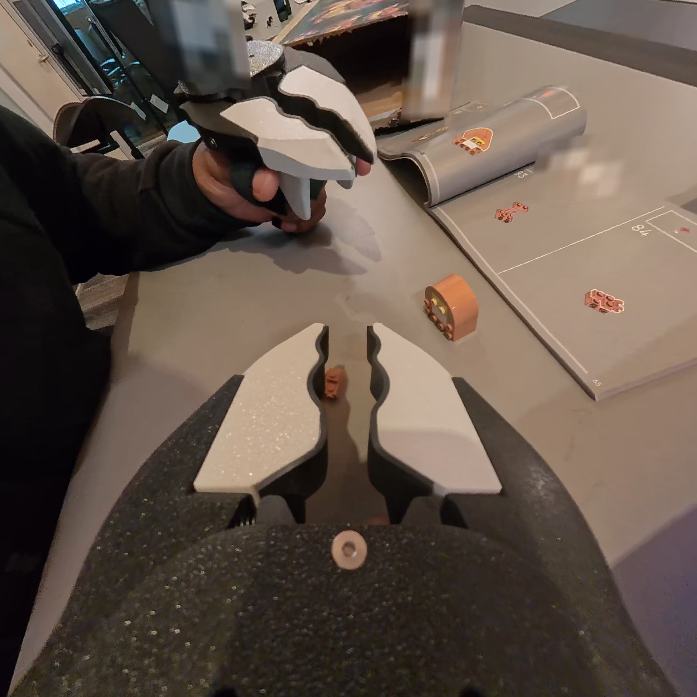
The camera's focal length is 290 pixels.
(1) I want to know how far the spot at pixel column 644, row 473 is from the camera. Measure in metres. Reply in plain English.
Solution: The z-distance from the camera to the spot at pixel column 644, row 473 is 0.126m.
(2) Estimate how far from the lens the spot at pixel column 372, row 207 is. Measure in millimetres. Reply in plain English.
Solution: The spot at pixel column 372, row 207 appears at a camera distance of 279mm.
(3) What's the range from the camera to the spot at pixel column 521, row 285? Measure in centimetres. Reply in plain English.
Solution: The camera sees the spot at pixel column 521, row 285 at a depth of 18.8cm.
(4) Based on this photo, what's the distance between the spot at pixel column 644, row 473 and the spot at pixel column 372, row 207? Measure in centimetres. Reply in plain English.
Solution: distance from the spot at pixel column 644, row 473 to the spot at pixel column 372, row 207 is roughly 26.4cm
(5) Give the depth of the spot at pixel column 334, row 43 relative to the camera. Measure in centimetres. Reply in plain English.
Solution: The camera sees the spot at pixel column 334, row 43 at a depth of 50.7cm.
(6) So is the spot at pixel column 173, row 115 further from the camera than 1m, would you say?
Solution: Yep
